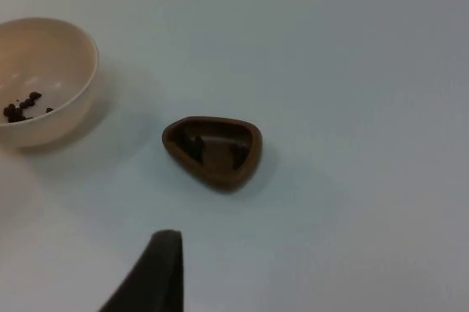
[request] the cup, width
In inches, please. Digits only.
[reply] 3.5
[request] Out of the cup and the bowl, which is closer in?
[reply] cup
